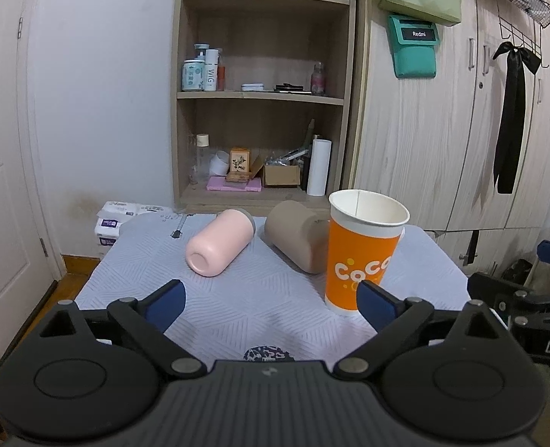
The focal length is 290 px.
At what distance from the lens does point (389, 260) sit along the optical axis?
0.941ft

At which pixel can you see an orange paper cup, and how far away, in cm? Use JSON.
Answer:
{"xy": [360, 252], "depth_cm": 27.5}

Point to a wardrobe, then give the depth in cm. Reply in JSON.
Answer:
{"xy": [454, 133], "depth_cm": 70.1}

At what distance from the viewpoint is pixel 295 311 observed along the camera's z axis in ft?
1.08

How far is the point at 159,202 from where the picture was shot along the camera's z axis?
1.19 metres

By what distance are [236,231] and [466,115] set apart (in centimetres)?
76.9

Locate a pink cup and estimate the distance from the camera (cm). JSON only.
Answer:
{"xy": [218, 244], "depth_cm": 36.2}

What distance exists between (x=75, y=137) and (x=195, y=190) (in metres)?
0.72

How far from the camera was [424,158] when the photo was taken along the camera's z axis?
735 millimetres

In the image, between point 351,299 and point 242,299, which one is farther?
point 242,299

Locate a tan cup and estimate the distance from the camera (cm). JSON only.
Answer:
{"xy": [297, 236], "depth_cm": 38.1}

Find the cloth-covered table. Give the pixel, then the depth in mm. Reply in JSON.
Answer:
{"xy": [226, 297], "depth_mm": 342}

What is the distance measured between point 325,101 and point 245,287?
1.892 feet

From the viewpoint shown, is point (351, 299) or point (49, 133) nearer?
point (351, 299)

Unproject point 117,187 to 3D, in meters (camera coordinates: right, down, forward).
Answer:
(-0.712, -0.159, 1.141)

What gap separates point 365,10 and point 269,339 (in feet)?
2.51

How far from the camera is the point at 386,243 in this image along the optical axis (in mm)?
267

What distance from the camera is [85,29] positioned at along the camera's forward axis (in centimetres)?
79.0

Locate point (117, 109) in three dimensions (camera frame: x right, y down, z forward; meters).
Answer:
(-0.657, -0.471, 0.986)

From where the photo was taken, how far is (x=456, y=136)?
0.70 metres

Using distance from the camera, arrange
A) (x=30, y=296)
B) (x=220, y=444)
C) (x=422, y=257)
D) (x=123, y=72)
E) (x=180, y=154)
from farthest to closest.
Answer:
(x=30, y=296)
(x=123, y=72)
(x=180, y=154)
(x=422, y=257)
(x=220, y=444)

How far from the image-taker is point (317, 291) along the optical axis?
36.5 centimetres
